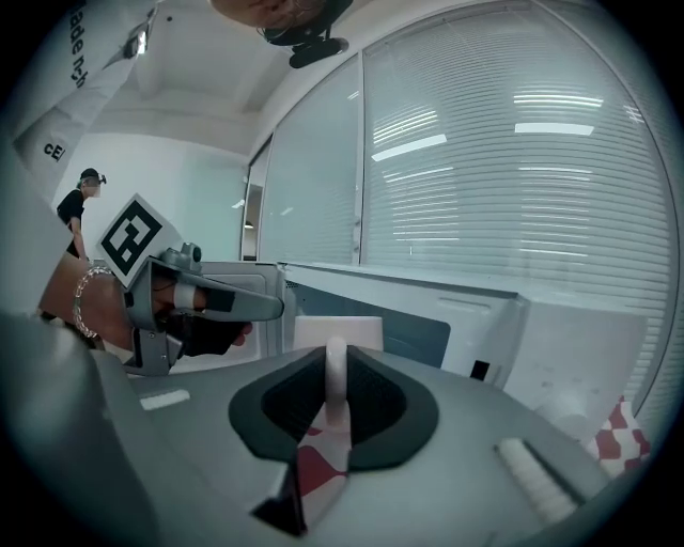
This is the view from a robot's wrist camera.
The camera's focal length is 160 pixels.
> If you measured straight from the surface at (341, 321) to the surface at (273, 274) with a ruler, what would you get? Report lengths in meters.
about 0.219 m
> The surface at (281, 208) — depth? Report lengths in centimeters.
about 109.8 cm
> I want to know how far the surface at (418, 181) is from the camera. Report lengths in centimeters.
about 47.5 cm
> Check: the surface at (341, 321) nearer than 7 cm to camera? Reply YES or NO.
NO
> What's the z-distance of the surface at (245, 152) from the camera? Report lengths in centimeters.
about 206.1 cm
